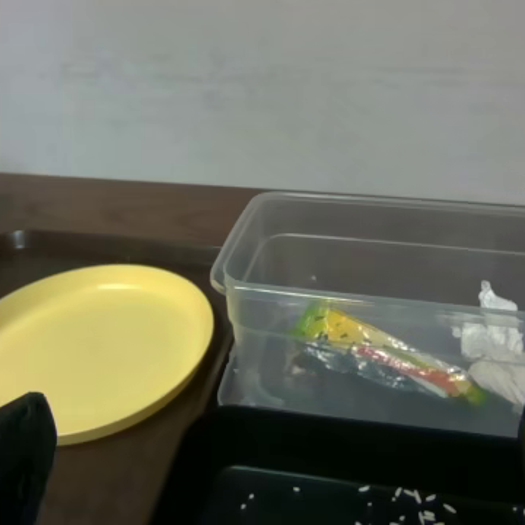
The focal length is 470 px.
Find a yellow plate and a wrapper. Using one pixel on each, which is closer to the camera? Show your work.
Yellow plate: pixel (95, 337), depth ≈ 36.5 cm
Wrapper: pixel (347, 343), depth ≈ 27.7 cm
Depths: 27.7 < 36.5
Answer: wrapper
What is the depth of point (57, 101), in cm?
62.0
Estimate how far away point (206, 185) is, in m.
0.634
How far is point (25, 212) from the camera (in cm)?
57.4
